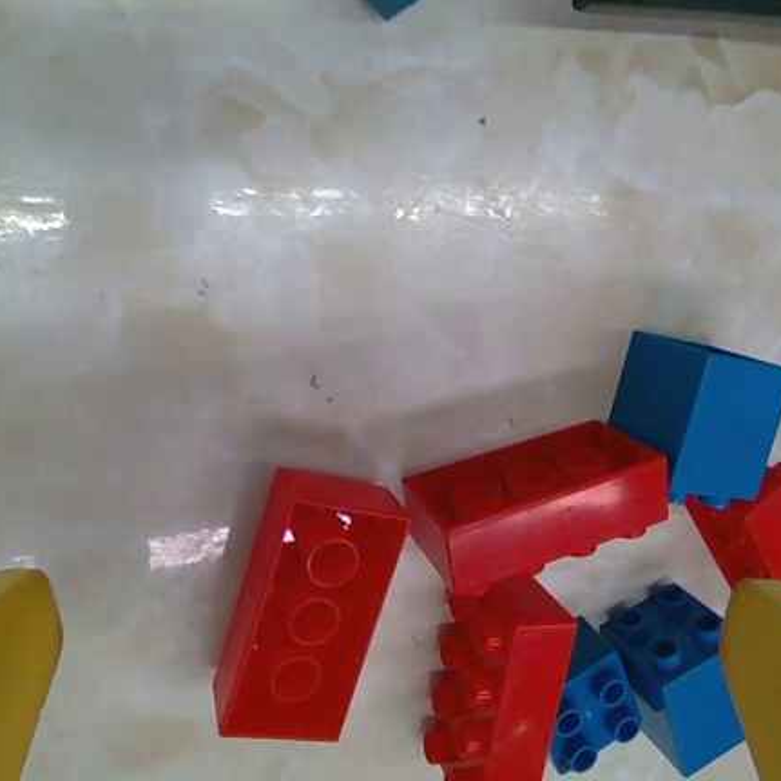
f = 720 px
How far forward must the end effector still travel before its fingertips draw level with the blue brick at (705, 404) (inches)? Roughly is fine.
4
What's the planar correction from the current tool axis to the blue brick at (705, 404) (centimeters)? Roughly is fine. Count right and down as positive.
+8, +2
